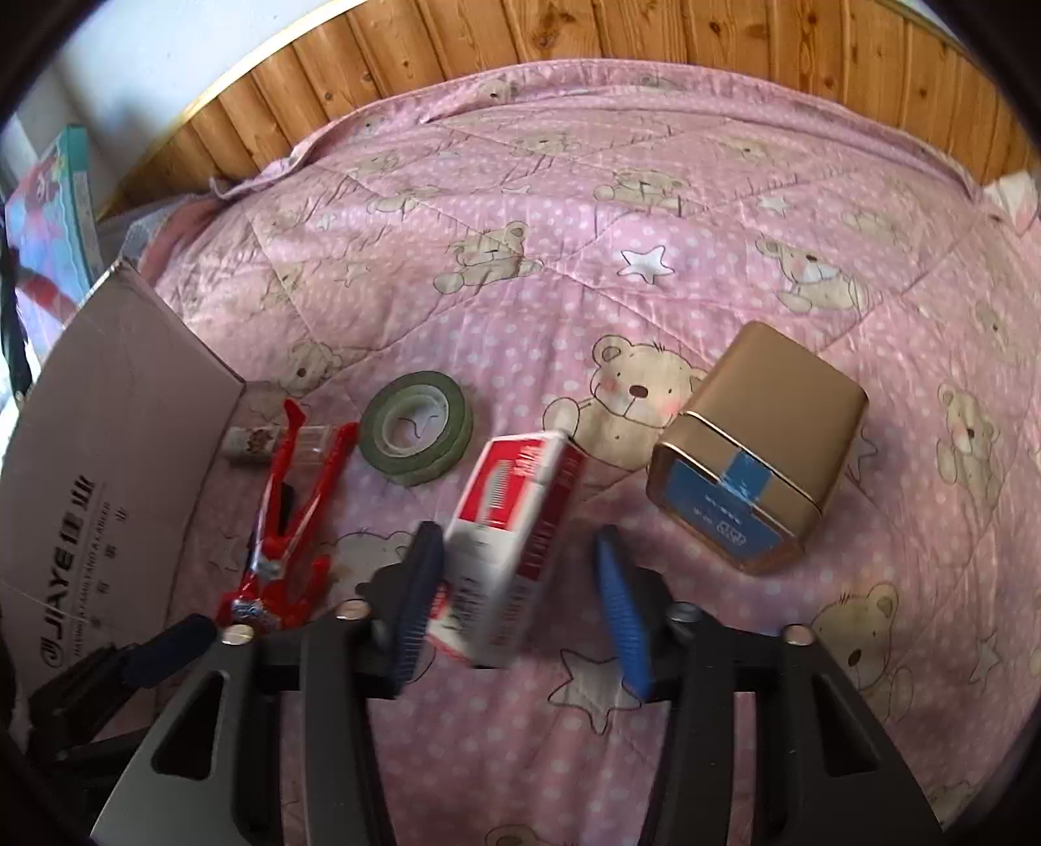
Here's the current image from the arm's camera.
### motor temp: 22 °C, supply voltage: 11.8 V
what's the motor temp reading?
The motor temp is 22 °C.

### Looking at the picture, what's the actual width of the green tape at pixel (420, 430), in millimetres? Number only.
48

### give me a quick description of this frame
A two-jaw gripper with blue pads is around a small red and white box on a pink teddy bear quilt, with a green tape roll, a gold tin, a red-handled tool and a cardboard box nearby.

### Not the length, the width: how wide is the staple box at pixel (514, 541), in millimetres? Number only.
33

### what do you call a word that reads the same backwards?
a palindrome

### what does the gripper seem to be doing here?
picking up or placing a small box

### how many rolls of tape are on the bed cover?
There is one roll of tape.

